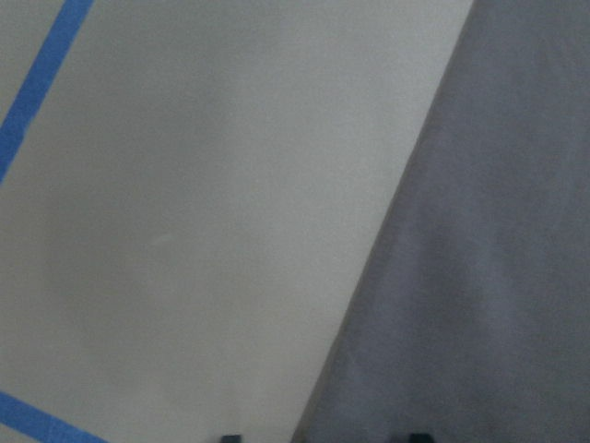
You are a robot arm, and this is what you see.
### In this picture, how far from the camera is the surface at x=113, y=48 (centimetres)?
16.1 centimetres.

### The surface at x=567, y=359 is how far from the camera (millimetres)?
It's about 154 millimetres away.

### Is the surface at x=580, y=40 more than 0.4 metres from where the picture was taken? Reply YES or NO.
NO

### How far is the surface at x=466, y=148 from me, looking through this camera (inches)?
6.3 inches.

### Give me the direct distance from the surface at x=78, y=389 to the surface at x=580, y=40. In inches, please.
Around 8.9 inches, point to point.

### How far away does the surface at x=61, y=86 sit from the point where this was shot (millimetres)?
The surface at x=61, y=86 sits about 160 millimetres away.

